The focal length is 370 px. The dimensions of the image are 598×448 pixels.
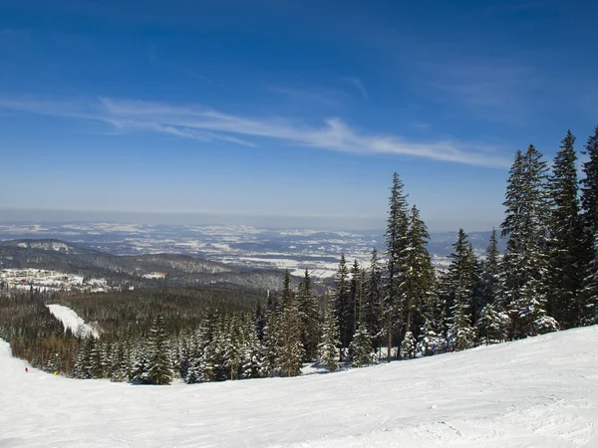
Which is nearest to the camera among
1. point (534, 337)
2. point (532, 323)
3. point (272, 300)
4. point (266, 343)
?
point (534, 337)

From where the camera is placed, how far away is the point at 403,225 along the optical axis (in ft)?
98.6

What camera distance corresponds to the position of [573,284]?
28.8m

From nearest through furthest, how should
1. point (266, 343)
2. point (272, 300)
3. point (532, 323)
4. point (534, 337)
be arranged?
point (534, 337) → point (532, 323) → point (266, 343) → point (272, 300)

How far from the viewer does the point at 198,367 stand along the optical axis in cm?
4828

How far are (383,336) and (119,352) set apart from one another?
44.5 meters

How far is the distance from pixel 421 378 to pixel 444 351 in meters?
19.0

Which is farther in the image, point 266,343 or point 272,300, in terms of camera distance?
point 272,300

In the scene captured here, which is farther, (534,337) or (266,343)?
(266,343)

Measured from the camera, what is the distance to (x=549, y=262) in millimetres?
29547

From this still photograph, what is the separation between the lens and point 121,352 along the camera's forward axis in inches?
2424

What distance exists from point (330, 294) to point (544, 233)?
30.0 metres

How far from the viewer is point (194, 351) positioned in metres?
53.9

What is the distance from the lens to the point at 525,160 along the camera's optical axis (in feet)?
92.4

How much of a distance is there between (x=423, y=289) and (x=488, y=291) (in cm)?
1539

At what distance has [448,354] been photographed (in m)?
22.6

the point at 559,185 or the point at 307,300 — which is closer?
the point at 559,185

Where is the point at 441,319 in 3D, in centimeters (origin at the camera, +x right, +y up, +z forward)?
(1588, -1064, 4109)

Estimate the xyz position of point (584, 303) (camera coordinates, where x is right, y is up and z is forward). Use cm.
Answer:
(2130, -591, 2742)

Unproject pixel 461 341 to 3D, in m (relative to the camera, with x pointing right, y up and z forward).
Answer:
(13.61, -9.86, 30.70)

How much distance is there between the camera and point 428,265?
30.5 meters

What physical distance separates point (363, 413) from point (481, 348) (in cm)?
1356

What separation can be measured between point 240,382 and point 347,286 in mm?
26973
